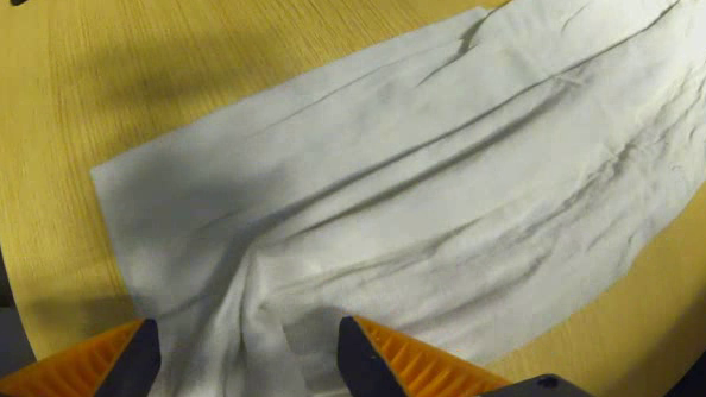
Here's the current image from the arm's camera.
Q: Estimate how far from the lens the white wrinkled cloth trousers at 437,164 is. Reply in plain English.
A: I'd estimate 0.20 m.
Q: Can you tell how far point 159,71 is from the camera? Reply in plain English.
A: 0.20 m from the camera.
Q: Say the depth of point 311,289. Reply in plain English.
A: Point 311,289 sits about 0.18 m away.
